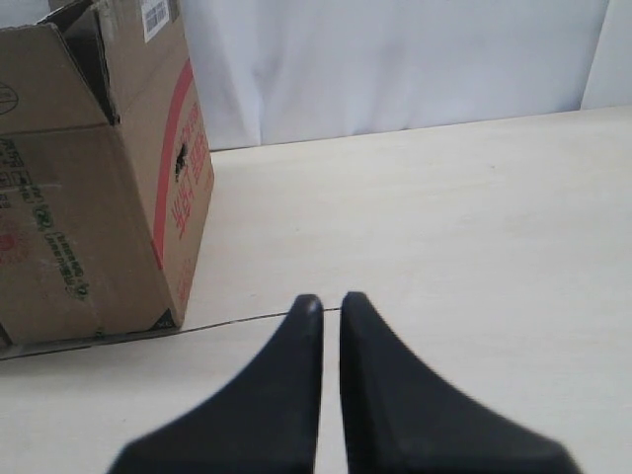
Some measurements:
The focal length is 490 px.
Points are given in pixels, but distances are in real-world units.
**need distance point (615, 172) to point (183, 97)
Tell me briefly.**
distance from point (615, 172) to point (183, 97) is roughly 44.8 cm

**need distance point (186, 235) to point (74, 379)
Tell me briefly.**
distance from point (186, 235) to point (74, 379) is roughly 13.3 cm

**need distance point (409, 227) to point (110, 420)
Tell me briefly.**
distance from point (409, 227) to point (110, 420) is roughly 29.2 cm

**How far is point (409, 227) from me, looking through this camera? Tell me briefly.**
The range from the camera to point (409, 227) is 46.3 cm.

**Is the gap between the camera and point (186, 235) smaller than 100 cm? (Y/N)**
Y.

